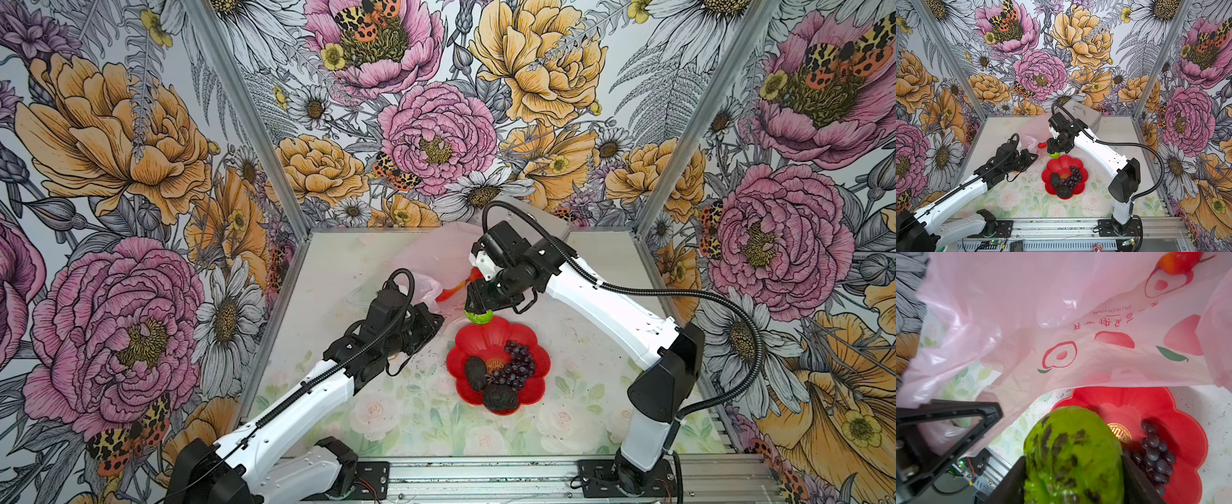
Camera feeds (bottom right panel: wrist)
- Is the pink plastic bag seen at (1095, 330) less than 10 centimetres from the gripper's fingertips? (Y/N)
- N
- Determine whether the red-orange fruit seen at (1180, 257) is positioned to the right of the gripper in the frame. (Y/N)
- Y
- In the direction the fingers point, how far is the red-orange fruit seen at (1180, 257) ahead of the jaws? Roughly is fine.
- 8 inches
